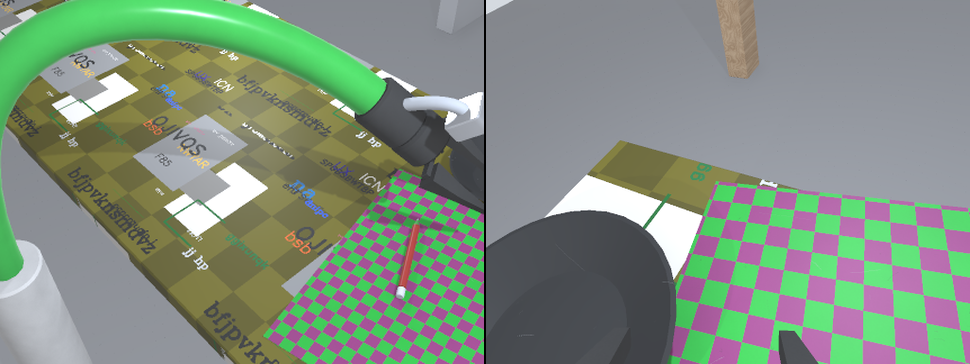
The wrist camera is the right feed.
the plate at pixel (578,290) depth from viewpoint: 20.0 cm
deeper object, point (724,221) vs point (550,119): point (550,119)
closer one (point (640,174), point (689,305)): point (689,305)
distance point (550,119) to the plate at pixel (578,290): 219.0 cm
sensor-to-point (834,24) distance: 230.2 cm
point (938,11) distance from lens: 219.7 cm
range point (689,305) to point (938,11): 273.6 cm
